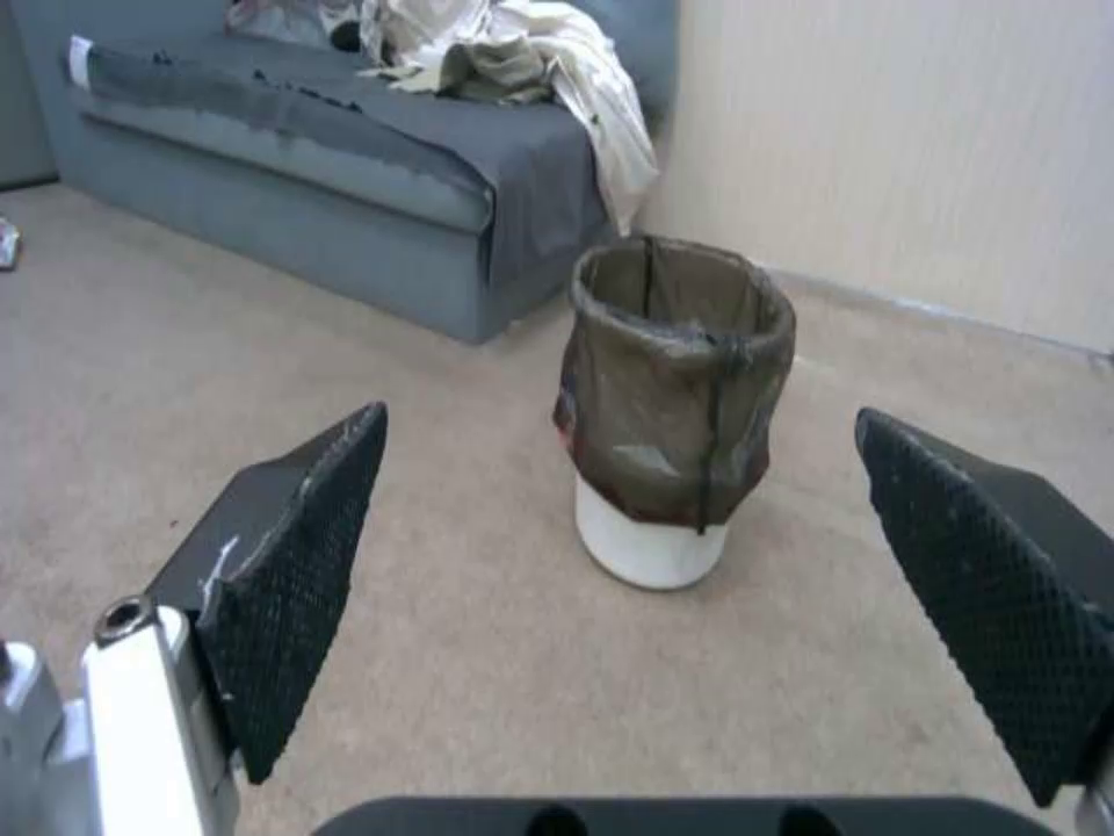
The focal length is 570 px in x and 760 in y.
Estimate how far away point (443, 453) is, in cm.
81.4
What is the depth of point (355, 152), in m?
1.016
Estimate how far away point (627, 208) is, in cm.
130.7
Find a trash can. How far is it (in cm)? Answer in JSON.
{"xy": [679, 352], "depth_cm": 51.7}
